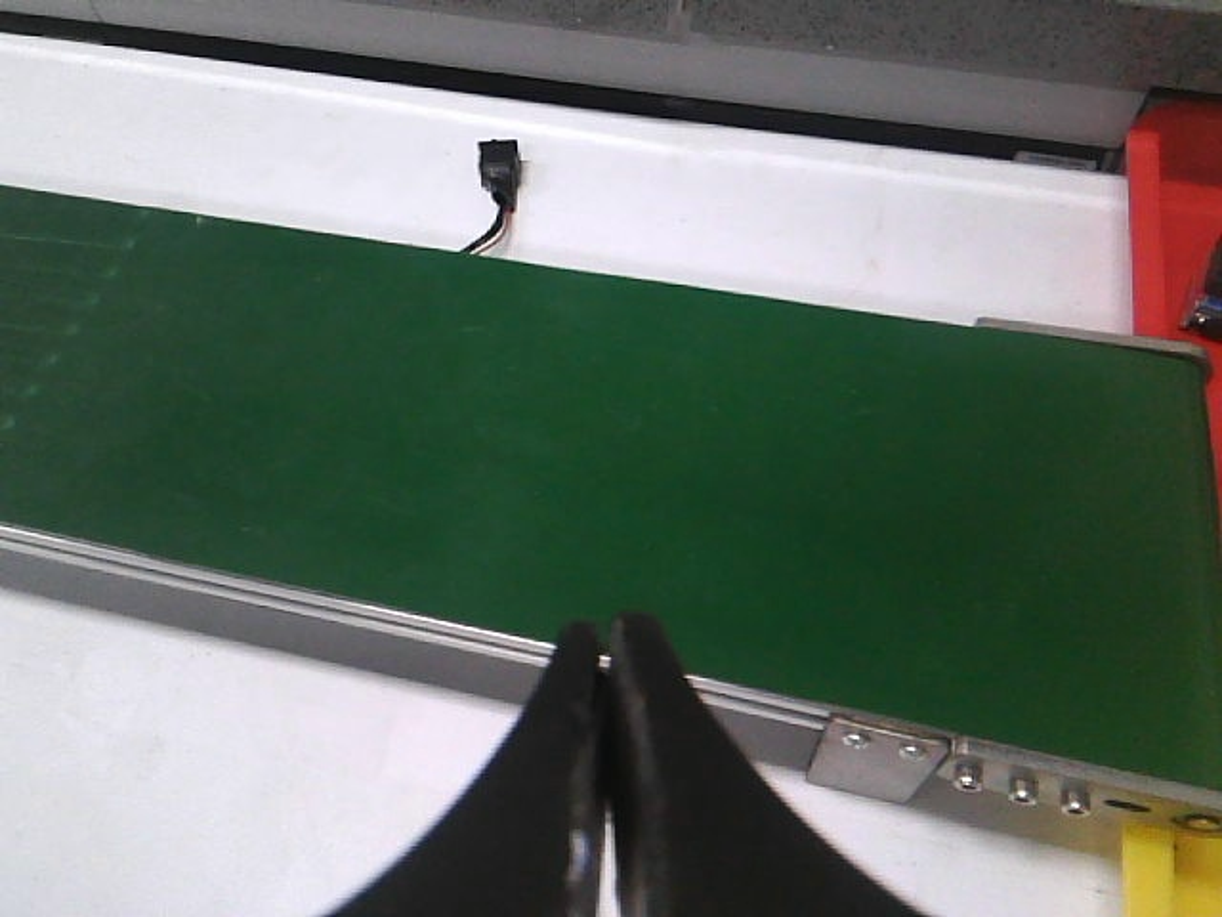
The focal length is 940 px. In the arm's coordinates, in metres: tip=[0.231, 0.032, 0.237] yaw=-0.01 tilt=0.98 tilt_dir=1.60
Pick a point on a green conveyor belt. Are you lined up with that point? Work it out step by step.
Green conveyor belt: at (944, 526)
Going straight down, the gripper lands at: (669, 914)
Offset right in the image ≈ 0.091 m
Offset up in the image ≈ 0.107 m
Image right, in the arm's axes = (cos(yaw), sin(yaw)) = (cos(-0.01), sin(-0.01)) = (1.000, -0.010)
Image up, in the arm's axes = (-sin(yaw), cos(yaw)) = (0.010, 1.000)
Move = offset right × image right + offset up × image up = 0.091 × (1.000, -0.010) + 0.107 × (0.010, 1.000) = (0.092, 0.106) m
Goal = tip + move = (0.231, 0.032) + (0.092, 0.106) = (0.323, 0.138) m
Length of the move = √(0.092² + 0.106²) = 0.140 m
Lined up (within 0.02 m)? 0.140 ≥ 0.02, so no
